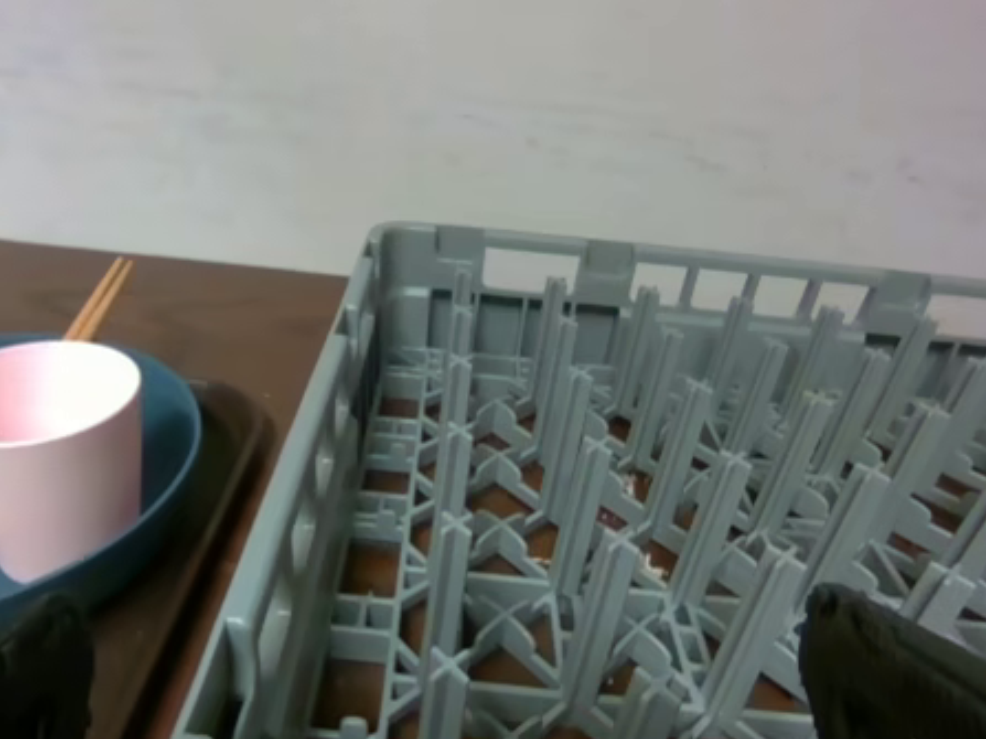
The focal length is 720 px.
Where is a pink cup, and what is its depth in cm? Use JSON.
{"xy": [31, 413], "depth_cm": 30.4}
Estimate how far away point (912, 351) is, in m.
0.412
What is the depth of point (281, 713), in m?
0.211
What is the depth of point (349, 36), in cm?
51.1
